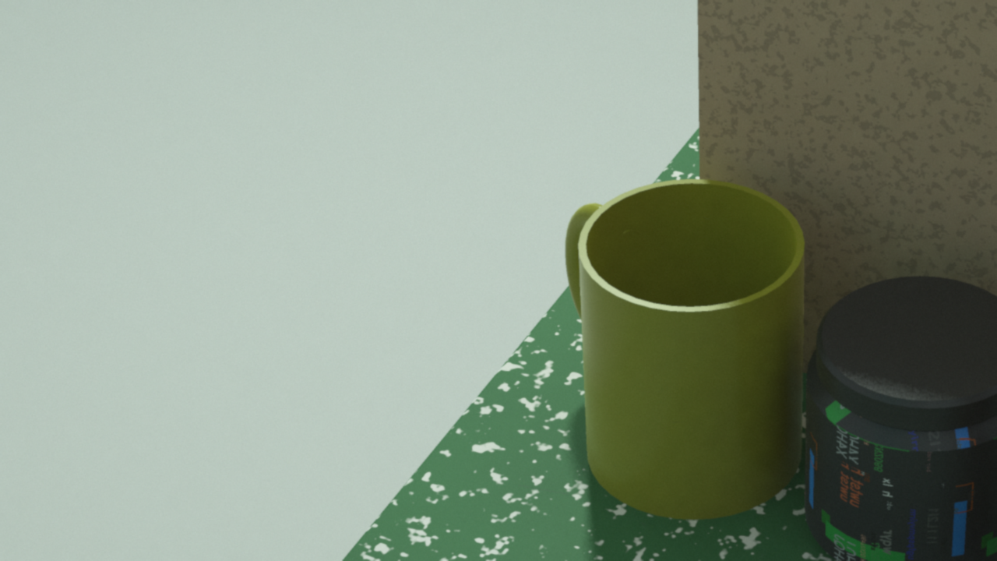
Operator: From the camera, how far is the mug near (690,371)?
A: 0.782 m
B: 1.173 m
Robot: B
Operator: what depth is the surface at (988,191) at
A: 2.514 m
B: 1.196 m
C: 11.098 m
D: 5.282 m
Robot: B
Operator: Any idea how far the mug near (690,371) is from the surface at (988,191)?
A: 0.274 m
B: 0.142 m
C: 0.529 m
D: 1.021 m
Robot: B
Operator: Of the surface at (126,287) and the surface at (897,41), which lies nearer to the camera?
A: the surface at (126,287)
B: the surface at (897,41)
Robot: B
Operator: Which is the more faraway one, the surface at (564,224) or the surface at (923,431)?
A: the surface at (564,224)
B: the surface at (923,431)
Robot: A
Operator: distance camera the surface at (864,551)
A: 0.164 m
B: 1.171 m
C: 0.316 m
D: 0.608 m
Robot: B
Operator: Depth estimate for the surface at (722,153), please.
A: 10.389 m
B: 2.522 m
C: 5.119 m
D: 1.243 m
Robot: D
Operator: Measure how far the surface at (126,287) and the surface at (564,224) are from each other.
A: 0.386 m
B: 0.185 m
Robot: A
